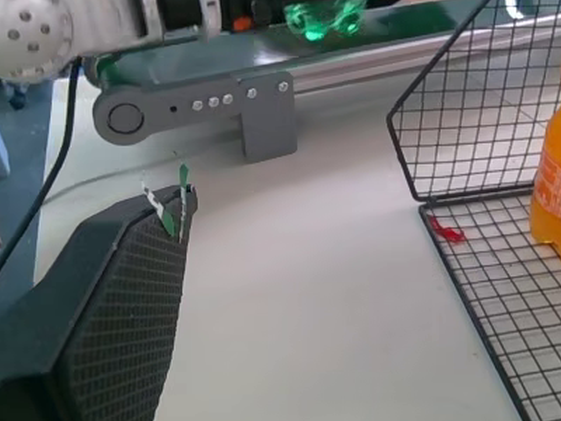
- Can you tell if point x=97, y=420 is closer to the camera than point x=239, y=83?
A: Yes
B: No
- A
- Distance, point x=320, y=82 to point x=239, y=83?
A: 0.142 m
B: 0.031 m
C: 0.015 m
D: 0.066 m
- D
- please estimate depth for point x=110, y=7
A: 0.565 m
B: 0.331 m
- B
- What is the depth value of point x=257, y=127?
A: 0.272 m
B: 0.413 m
C: 0.179 m
D: 0.627 m
- B
- Distance between point x=110, y=7 and point x=51, y=9 please
A: 0.004 m
B: 0.033 m
C: 0.016 m
D: 0.008 m
- B
- From where the camera sits, does point x=320, y=82 lie nearer than point x=337, y=350?
A: Yes
B: No
- B
- Roughly how far is point x=257, y=127 from point x=97, y=420 in the actual scene?
A: 0.357 m
B: 0.166 m
- A
- What depth does the camera see point x=51, y=9 at?
A: 0.313 m
B: 0.503 m
C: 0.808 m
- A
